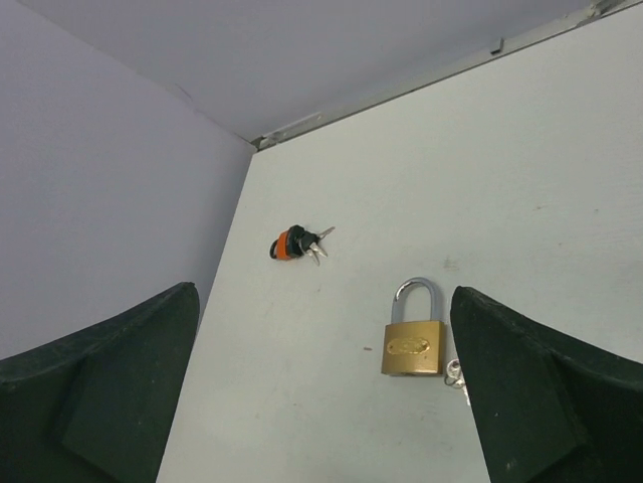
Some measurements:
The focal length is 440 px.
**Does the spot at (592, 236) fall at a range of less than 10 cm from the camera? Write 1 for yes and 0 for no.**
0

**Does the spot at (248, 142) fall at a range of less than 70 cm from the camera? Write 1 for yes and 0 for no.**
0

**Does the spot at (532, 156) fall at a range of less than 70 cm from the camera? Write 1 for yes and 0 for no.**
1

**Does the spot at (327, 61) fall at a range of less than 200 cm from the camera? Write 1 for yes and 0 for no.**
1

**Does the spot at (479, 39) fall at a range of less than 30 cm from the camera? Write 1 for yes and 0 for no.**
0

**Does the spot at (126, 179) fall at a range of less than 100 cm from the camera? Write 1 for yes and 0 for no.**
1

